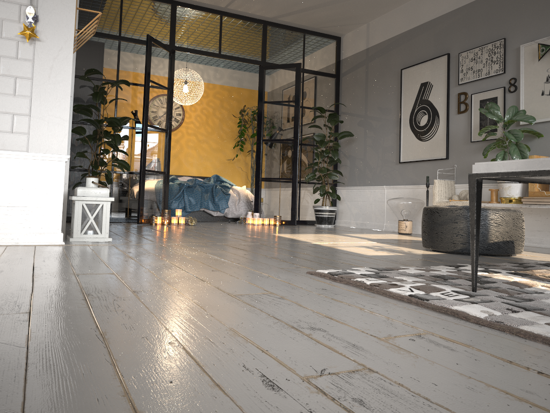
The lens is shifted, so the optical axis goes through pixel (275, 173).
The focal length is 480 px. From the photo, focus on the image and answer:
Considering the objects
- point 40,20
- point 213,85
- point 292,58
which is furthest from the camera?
point 213,85

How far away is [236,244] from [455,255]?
5.19ft

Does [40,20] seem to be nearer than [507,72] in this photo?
Yes

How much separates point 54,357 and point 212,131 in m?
8.55

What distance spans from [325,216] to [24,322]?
5.69 meters

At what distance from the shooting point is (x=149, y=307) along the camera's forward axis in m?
1.45

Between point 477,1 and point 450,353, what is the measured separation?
16.6ft

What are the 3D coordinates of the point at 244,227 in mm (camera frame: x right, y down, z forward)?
(-388, 669, 5977)

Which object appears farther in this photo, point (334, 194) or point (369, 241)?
point (334, 194)

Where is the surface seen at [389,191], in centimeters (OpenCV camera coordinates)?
(153, 23, 634)

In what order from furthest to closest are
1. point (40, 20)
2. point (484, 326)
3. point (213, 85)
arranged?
point (213, 85) → point (40, 20) → point (484, 326)

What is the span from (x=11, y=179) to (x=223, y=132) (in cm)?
654

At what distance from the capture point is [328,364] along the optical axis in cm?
99

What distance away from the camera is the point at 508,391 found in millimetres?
876

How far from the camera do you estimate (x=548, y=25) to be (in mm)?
4450

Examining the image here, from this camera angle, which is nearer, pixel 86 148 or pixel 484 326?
pixel 484 326

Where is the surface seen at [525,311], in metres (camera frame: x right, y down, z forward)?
(0.77, 0.42, 1.47)

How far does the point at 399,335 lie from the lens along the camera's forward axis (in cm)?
122

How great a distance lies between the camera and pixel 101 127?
566 centimetres

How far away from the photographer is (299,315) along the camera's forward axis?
1404mm

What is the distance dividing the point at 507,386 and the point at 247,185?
884 centimetres

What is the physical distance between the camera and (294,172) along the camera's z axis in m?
6.68

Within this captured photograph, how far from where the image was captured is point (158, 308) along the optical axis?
144 centimetres
